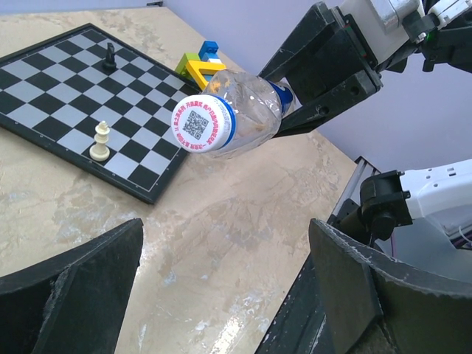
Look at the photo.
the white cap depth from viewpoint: 0.143 metres
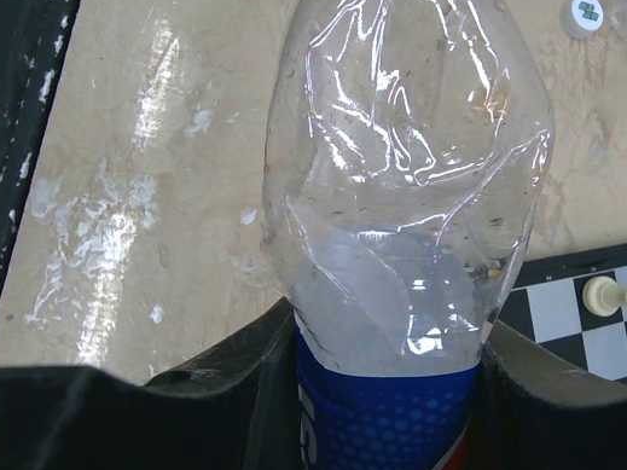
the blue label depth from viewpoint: 0.085 metres
